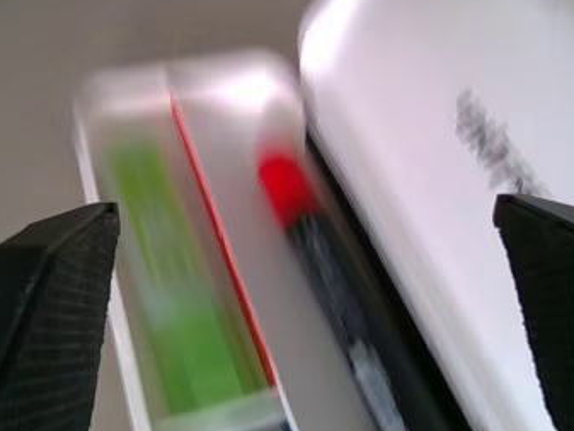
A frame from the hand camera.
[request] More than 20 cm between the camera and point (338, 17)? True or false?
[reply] True
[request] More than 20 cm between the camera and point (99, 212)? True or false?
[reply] False
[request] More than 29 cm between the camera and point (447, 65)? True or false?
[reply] False
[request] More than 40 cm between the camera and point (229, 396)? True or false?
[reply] False
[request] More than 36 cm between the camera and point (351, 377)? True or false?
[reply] False
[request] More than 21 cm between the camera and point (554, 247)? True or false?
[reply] False
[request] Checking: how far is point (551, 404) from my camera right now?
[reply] 9.1 cm
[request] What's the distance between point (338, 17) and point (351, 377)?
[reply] 14.1 cm
